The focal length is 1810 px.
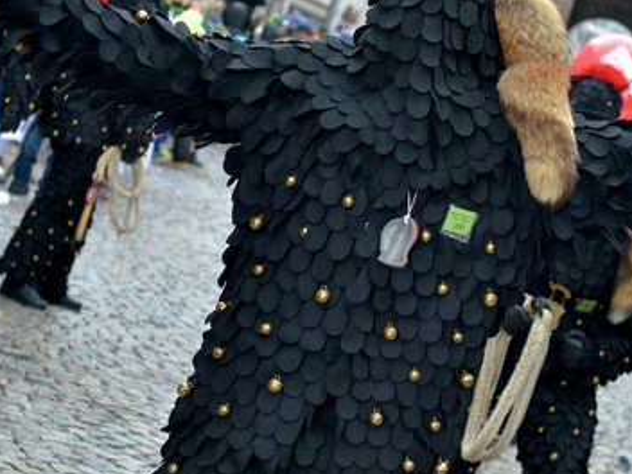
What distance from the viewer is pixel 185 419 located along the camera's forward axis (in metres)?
4.13

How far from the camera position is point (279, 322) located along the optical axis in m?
4.09

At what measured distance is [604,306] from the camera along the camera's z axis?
6606 mm

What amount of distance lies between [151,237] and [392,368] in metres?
11.1

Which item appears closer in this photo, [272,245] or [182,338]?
[272,245]

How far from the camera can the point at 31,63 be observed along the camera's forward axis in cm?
428

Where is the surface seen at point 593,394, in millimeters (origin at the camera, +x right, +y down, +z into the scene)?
(1057, 599, 6846)

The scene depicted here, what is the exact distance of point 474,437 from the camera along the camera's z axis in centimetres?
543

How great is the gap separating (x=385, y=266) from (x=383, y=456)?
434 millimetres

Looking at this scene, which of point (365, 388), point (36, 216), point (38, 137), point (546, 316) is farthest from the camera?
point (38, 137)

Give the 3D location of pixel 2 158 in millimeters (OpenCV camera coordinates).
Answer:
(-2922, -730, 17102)

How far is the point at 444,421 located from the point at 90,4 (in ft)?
4.14

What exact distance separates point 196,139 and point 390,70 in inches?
20.1

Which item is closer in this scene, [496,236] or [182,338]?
[496,236]

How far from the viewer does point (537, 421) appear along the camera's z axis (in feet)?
22.1

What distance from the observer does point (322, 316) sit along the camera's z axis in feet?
13.4

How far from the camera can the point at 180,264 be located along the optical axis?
1418 centimetres

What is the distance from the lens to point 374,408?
13.4 feet

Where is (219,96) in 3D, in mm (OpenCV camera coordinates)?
(-225, -331, 4275)

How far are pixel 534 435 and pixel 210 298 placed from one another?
6499 millimetres

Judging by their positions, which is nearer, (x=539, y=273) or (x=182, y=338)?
(x=539, y=273)

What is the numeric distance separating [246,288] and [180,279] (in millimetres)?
9300

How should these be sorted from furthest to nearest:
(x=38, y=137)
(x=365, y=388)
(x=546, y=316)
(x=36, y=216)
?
(x=38, y=137)
(x=36, y=216)
(x=546, y=316)
(x=365, y=388)
